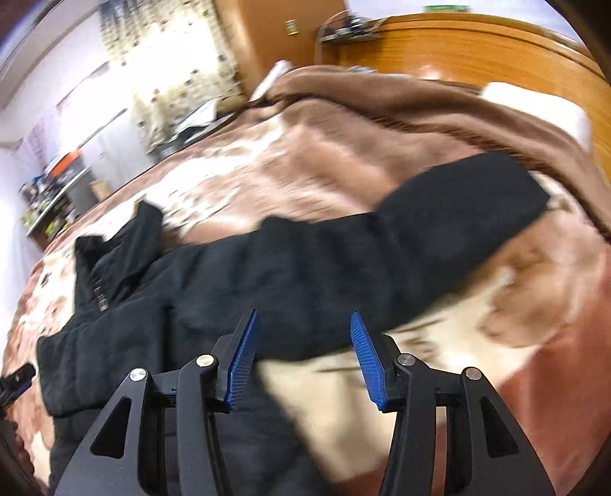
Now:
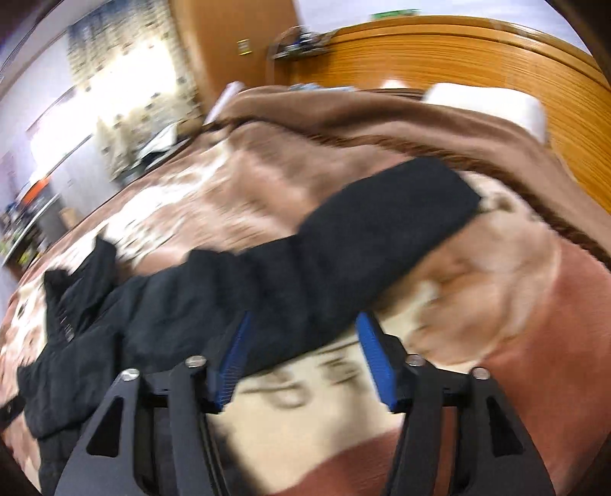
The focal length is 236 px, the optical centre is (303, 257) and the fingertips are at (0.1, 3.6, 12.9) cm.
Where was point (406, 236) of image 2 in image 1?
[489, 223]
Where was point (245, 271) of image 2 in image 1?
[325, 244]
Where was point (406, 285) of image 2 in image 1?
[486, 269]
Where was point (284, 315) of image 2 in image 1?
[366, 292]
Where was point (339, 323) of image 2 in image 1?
[421, 302]
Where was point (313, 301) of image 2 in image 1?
[396, 279]
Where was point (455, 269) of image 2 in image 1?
[530, 257]
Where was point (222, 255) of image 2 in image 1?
[299, 224]
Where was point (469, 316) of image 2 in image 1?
[537, 302]
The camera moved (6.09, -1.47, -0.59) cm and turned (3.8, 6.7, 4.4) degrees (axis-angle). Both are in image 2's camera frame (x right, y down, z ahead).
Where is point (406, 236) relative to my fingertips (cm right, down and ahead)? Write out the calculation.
Same point in image 1: (489, 223)
Lens distortion: too large to triangulate
Depth ≈ 19.9 cm
Right of the camera ≈ 9.3 cm
Down from the camera ≈ -1.9 cm
Offset = (right, down, depth) - fingertips = (9.3, -1.9, 19.9) - (0.1, 3.6, 12.9) = (9.2, -5.5, 7.0) cm
Is that point where the fingertips would close? no
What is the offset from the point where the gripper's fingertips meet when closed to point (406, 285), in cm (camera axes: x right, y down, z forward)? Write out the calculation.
Same point in image 1: (486, 269)
Lens distortion: too large to triangulate
Depth ≈ 20.6 cm
Right of the camera ≈ 9.6 cm
Down from the camera ≈ 2.7 cm
Offset = (right, down, depth) - fingertips = (9.6, 2.7, 20.6) - (0.1, 3.6, 12.9) = (9.5, -0.9, 7.7) cm
Is that point where the fingertips would close? no
